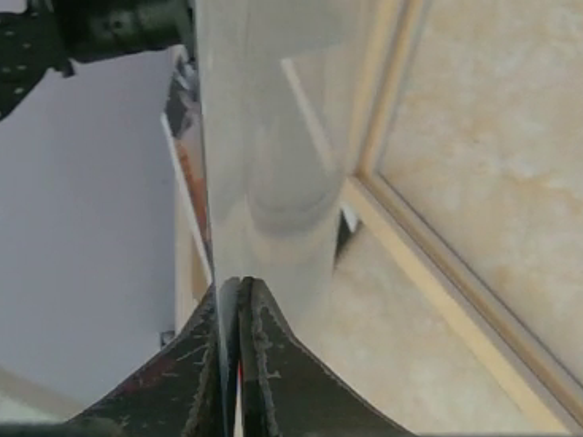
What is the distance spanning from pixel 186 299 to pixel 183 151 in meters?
0.183

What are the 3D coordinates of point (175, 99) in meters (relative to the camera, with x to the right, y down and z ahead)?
(-0.143, -0.146, 0.834)

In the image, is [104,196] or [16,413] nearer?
[16,413]

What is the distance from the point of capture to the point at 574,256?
314 mm

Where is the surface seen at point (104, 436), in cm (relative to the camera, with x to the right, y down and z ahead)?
(-0.9, 1.1, 3.4)

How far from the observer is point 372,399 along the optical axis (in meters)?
0.473

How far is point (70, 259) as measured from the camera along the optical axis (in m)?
0.883

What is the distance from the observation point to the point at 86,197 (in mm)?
879

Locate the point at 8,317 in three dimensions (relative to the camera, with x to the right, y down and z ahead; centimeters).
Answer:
(-36.0, 12.5, 85.8)

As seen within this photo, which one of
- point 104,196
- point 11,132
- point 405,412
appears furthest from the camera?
point 104,196

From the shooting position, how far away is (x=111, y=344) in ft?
3.029

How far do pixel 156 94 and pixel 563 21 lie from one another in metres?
0.668

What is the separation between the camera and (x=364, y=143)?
0.451m

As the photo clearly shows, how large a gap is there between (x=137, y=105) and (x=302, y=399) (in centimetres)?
84.9

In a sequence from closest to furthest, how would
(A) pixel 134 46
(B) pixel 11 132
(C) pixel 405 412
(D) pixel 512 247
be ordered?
1. (D) pixel 512 247
2. (C) pixel 405 412
3. (A) pixel 134 46
4. (B) pixel 11 132

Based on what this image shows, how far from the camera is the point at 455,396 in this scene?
39.4 cm

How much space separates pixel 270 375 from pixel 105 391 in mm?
901

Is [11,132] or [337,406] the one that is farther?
[11,132]

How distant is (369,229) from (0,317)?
58.3 centimetres

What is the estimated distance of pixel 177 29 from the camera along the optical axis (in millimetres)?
470

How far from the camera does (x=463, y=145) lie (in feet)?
1.235

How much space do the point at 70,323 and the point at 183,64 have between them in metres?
0.370

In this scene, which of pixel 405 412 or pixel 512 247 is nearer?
pixel 512 247
